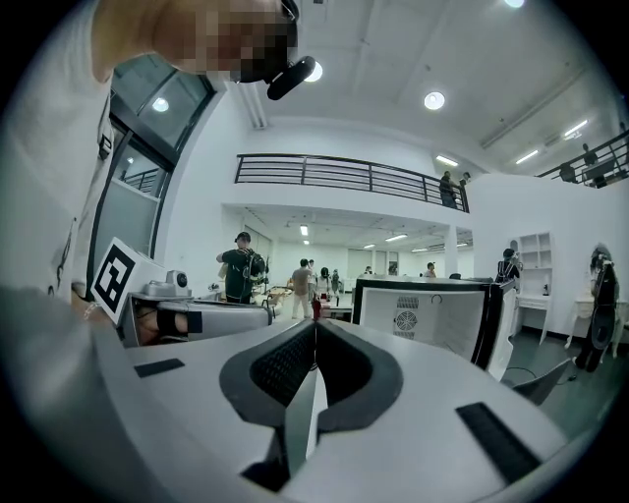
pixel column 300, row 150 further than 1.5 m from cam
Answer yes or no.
Yes
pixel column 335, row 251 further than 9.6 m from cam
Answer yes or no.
No
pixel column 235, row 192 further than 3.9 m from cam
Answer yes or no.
No
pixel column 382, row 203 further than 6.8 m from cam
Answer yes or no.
No
